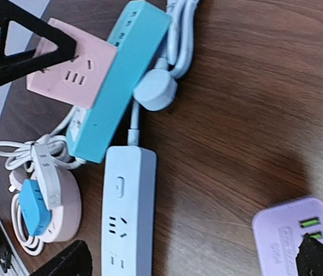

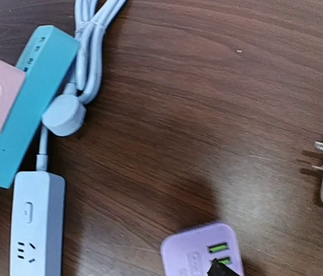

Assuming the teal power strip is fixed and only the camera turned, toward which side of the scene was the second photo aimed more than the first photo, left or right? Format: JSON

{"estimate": "right"}

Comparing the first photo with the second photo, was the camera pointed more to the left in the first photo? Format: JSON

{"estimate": "yes"}

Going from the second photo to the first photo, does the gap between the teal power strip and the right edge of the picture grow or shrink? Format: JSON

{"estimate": "shrink"}

